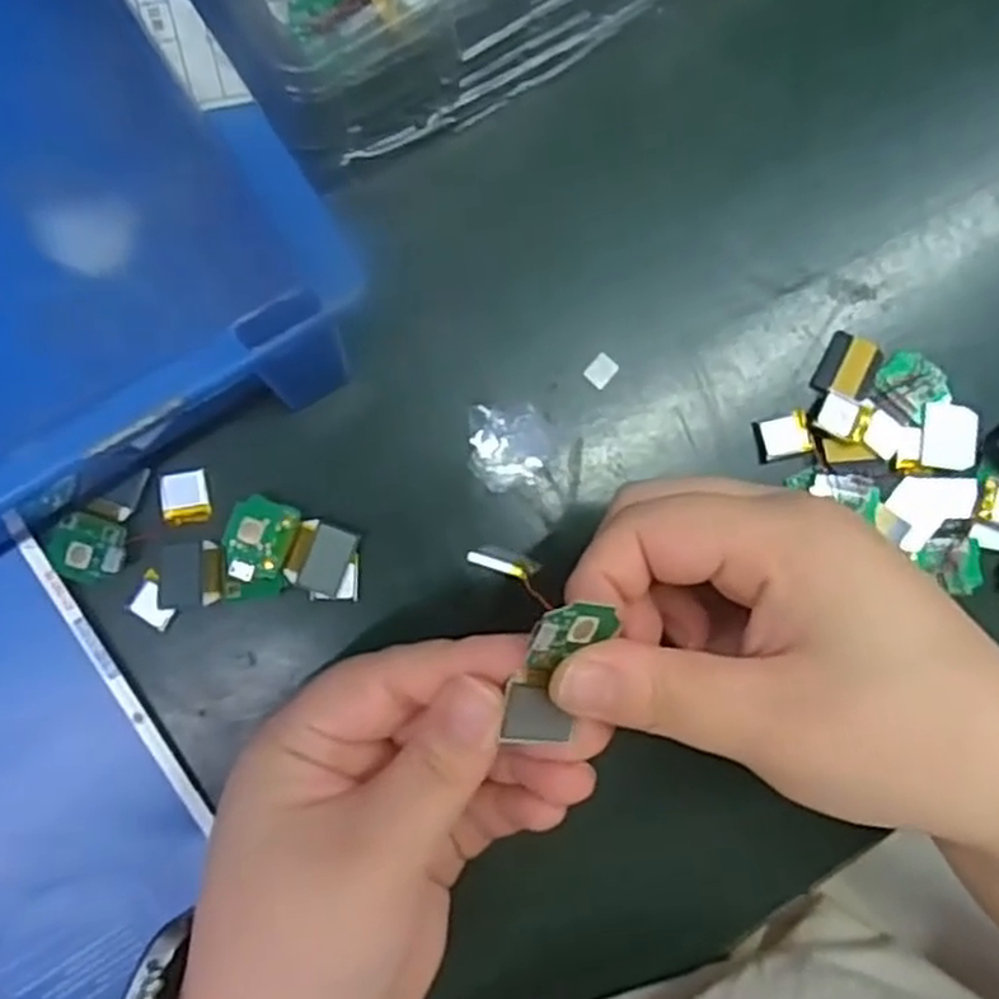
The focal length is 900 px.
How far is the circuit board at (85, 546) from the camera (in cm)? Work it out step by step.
Edges: (46, 546), (126, 546)
Physical size: about 2.5 cm
Apparent size = 126 - 46 = 80 px
Distance = focal length * physical size / apparent size = 900 * 2.5 / 80 = 28.1 cm
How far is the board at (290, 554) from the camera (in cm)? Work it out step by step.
Edges: (221, 547), (358, 547)
Physical size: about 4.3 cm
Apparent size = 358 - 221 = 137 px
Distance = focal length * physical size / apparent size = 900 * 4.3 / 137 = 28.2 cm
